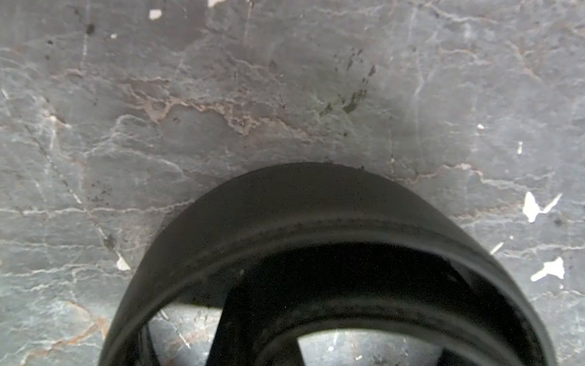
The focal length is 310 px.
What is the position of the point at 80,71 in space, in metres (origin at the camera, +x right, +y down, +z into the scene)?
(-0.053, -0.026, 0.068)

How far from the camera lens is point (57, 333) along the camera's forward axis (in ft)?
0.303

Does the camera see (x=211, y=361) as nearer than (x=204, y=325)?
Yes

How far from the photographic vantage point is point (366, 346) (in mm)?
111

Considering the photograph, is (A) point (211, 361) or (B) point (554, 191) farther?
(B) point (554, 191)

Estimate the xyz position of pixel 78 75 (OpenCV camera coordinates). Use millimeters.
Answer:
(-53, -25, 68)

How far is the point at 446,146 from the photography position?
9.1cm

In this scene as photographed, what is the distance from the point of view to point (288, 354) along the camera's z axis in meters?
0.076

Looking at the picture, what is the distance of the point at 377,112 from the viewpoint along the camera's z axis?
0.276ft

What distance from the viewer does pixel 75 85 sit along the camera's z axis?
6.9cm

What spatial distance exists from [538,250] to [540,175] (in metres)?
0.023

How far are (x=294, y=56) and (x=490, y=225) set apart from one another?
2.98 inches

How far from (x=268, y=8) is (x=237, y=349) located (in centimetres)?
7.7

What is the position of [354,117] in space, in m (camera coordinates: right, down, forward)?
(0.016, -0.017, 0.084)

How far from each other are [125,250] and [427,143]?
9.0 centimetres

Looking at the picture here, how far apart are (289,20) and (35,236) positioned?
88 millimetres

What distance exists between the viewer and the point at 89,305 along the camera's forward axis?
9.1 cm

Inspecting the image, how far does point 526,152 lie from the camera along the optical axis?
9.5 centimetres

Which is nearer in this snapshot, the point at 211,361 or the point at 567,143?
the point at 211,361

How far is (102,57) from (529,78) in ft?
0.366

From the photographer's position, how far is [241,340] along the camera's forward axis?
0.081 metres
